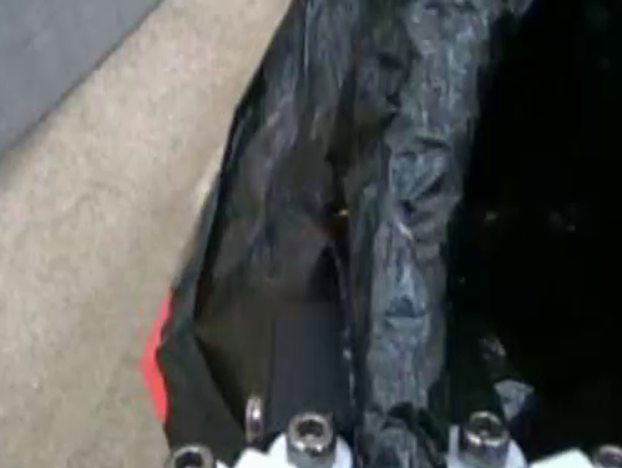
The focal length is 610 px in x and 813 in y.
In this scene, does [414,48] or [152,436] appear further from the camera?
[152,436]

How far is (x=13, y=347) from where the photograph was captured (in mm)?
471

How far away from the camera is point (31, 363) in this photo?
18.43 inches

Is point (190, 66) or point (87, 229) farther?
point (190, 66)

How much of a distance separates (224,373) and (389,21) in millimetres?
68

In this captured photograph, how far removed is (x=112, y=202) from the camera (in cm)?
54.5

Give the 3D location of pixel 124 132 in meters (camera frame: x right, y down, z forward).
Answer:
(-0.177, -0.071, 0.581)

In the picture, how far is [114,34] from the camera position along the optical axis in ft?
2.007

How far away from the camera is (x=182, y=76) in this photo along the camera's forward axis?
2.036 ft

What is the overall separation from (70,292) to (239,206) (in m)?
0.402

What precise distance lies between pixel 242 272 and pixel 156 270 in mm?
398

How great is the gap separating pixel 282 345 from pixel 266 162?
0.130ft

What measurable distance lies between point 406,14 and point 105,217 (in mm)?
467

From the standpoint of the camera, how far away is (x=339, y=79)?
12.9 centimetres

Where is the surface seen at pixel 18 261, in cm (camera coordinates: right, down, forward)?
(-24.6, 1.7, 50.6)

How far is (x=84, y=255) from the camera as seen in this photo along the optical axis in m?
0.517

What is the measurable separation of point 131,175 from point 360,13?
1.532ft

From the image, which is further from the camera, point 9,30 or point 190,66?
point 190,66

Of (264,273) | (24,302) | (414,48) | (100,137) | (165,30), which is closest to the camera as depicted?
(414,48)

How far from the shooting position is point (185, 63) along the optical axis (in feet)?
2.066

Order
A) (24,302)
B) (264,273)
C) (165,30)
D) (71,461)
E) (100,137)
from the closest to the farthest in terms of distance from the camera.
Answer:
(264,273) < (71,461) < (24,302) < (100,137) < (165,30)

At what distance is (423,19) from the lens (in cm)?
11.1

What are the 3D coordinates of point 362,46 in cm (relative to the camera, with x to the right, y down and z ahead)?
(1.0, -2.8, 12.4)
